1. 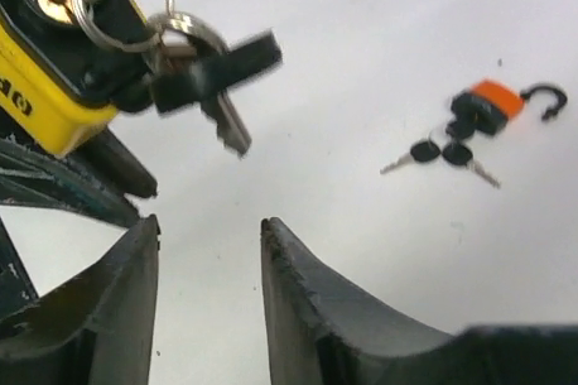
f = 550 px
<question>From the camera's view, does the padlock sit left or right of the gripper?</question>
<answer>left</answer>
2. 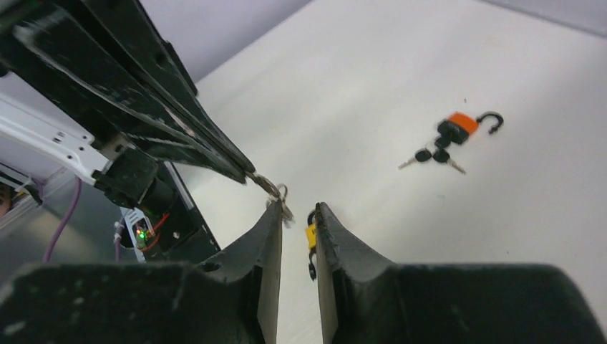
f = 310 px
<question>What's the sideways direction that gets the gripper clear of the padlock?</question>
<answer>left</answer>
